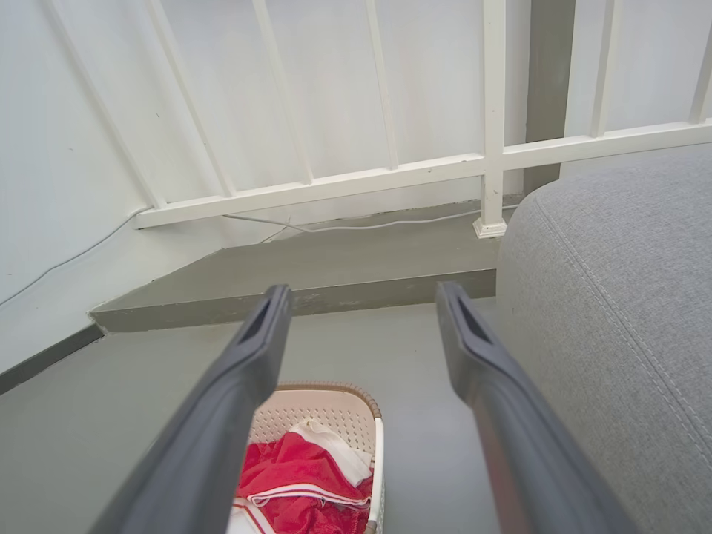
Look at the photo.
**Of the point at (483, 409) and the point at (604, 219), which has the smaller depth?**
point at (483, 409)

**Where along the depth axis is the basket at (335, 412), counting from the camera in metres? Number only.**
0.509

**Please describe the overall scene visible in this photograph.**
The photograph shows a grey floor leading to a raised grey ledge, with a white railing and white walls behind it. A container holding red and white fabric stands on the floor, and a piece of grey upholstered furniture occupies the right side. Two dark grey gripper fingers extend into the foreground.

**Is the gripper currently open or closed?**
The gripper is open, with its two fingers held apart.

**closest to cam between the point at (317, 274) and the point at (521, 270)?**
point at (521, 270)

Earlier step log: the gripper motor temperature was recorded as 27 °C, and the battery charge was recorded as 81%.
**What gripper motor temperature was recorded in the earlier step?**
The recorded gripper motor temperature was 27 °C.

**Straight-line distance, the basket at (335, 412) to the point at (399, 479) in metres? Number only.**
0.126

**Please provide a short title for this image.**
Gripper Above a Laundry Basket

